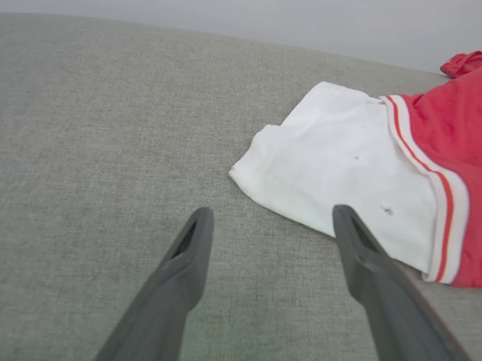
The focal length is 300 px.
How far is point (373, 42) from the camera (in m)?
0.448
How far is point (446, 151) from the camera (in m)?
0.213
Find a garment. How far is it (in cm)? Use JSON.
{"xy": [322, 161], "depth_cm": 18.5}
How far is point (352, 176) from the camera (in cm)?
18.1
